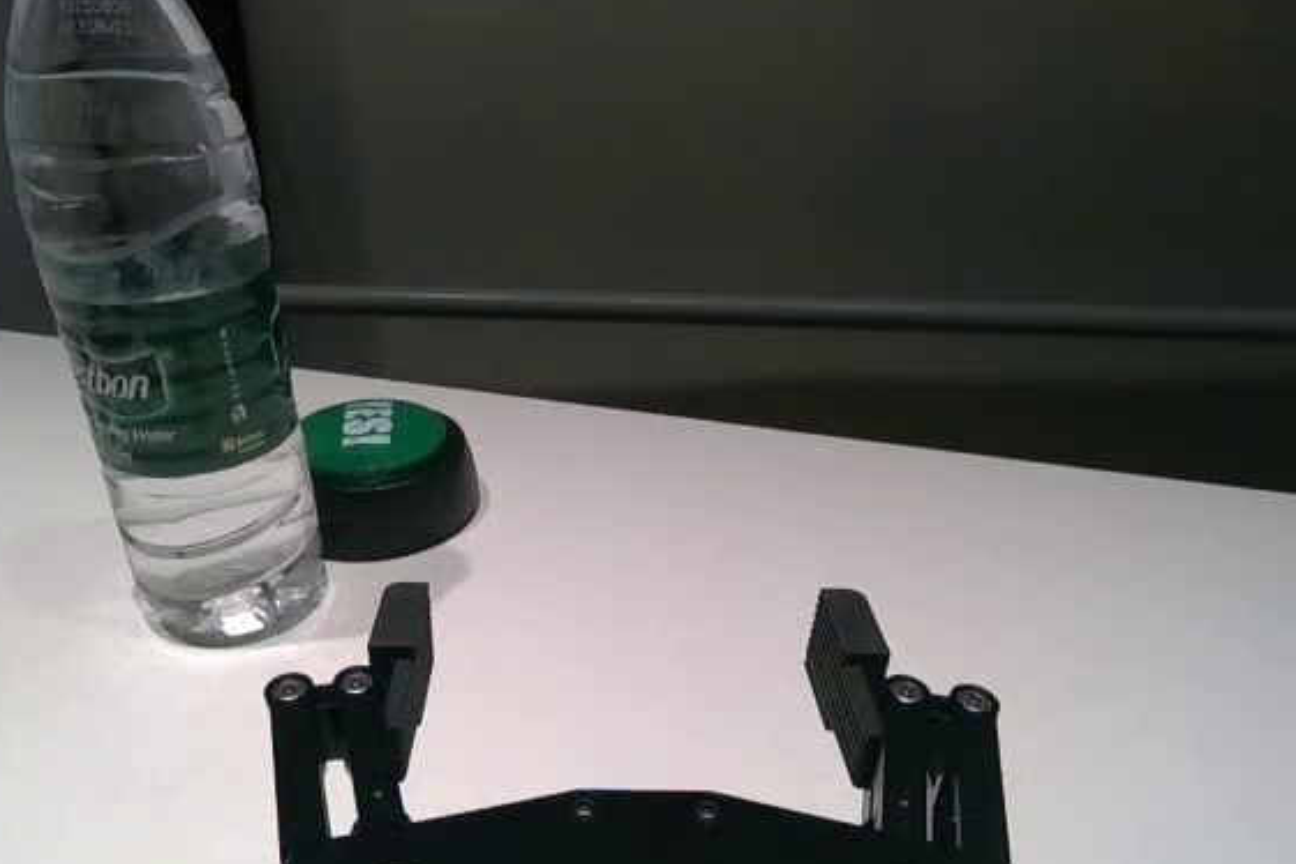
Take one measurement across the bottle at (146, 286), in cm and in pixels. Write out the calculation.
Physical span ≈ 6.0 cm
Edges: (52, 306), (269, 262)
Span in pixels = √((269 - 52)² + (306 - 262)²) = 221 px
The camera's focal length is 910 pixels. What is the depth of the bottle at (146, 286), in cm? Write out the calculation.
Distance = focal length · physical span / span in pixels = 910 · 6.0 / 221 = 24.7 cm
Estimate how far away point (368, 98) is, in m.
0.839
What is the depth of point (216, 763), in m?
0.263
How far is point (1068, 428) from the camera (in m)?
0.908
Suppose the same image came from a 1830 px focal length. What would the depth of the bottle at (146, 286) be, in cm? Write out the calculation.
Distance = focal length · physical span / span in pixels = 1830 · 6.0 / 221 = 49.7 cm
